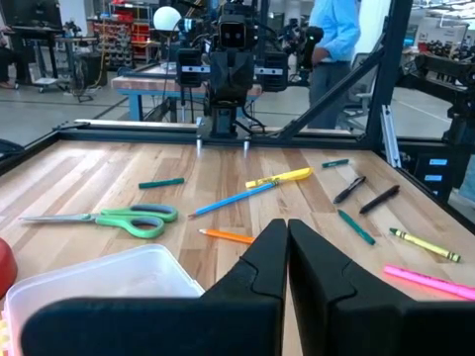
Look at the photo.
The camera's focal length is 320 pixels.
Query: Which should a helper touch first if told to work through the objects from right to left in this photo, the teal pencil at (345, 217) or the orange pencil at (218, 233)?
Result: The teal pencil.
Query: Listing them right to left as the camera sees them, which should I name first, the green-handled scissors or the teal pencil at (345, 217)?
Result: The teal pencil.
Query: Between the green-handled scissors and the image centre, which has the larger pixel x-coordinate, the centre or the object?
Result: The centre.
